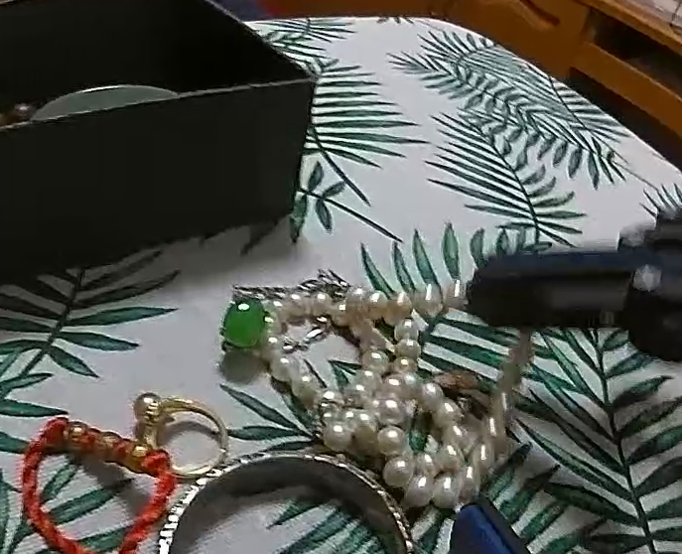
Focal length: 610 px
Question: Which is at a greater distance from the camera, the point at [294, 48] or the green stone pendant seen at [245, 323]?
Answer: the point at [294, 48]

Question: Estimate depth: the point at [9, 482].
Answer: approximately 12.7 centimeters

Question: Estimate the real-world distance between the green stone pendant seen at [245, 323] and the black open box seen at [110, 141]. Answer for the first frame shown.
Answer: approximately 6.5 centimeters

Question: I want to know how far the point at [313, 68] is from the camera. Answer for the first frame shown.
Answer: approximately 34.4 centimeters

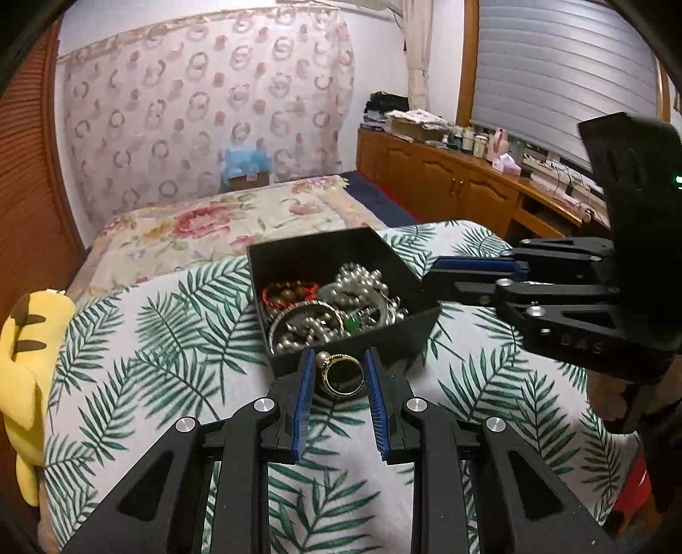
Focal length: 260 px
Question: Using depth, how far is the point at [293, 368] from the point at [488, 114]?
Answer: approximately 204.5 centimeters

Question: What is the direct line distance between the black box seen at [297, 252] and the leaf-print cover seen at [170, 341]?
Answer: approximately 15.5 centimeters

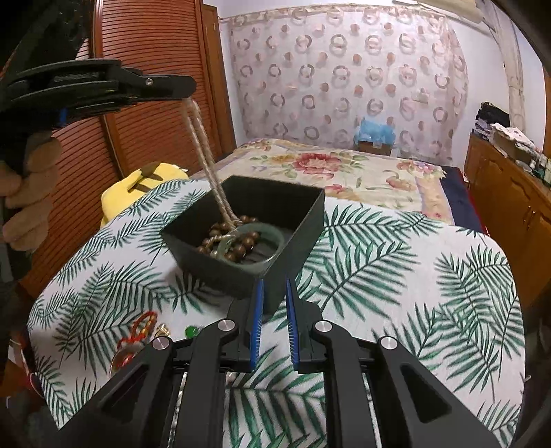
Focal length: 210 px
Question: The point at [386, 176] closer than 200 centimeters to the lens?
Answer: yes

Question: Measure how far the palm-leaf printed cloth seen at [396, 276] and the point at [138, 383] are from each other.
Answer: approximately 21.8 centimeters

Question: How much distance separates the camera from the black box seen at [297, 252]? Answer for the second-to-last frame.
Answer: approximately 25.3 centimeters

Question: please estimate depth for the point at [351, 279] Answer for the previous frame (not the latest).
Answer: approximately 24.4 centimeters

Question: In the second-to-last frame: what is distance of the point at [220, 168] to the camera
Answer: approximately 170.0 centimeters

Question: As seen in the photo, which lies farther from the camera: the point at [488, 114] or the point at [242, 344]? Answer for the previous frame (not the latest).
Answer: the point at [488, 114]

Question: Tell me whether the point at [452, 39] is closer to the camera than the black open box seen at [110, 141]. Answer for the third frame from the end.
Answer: no

